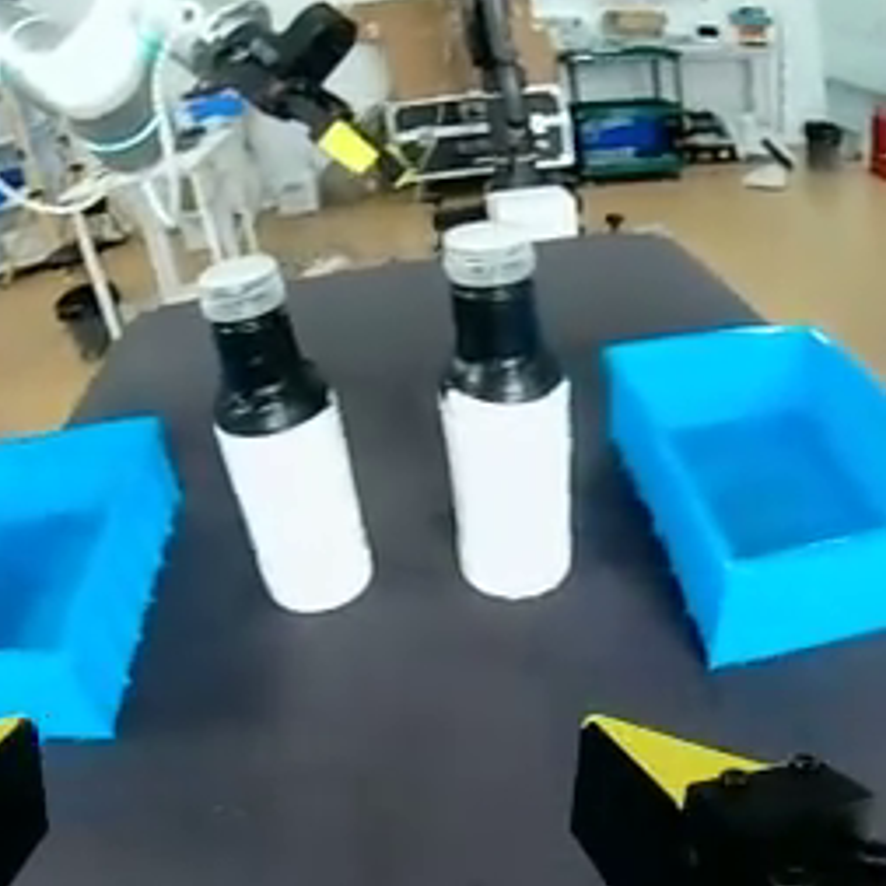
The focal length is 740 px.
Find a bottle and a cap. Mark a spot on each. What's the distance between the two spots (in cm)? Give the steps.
Bottle: at (278, 421), depth ≈ 35.2 cm
Cap: at (488, 257), depth ≈ 30.8 cm
Offset across the image ≈ 11.6 cm
Depth offset = 35.2 - 30.8 = 4.4 cm
Straight-line distance = √(offset across the image² + depth offset²) = √(11.6² + 4.4²) = 12.4 cm
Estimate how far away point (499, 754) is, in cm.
32.4
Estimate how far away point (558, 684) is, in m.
0.35
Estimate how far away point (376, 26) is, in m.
3.65
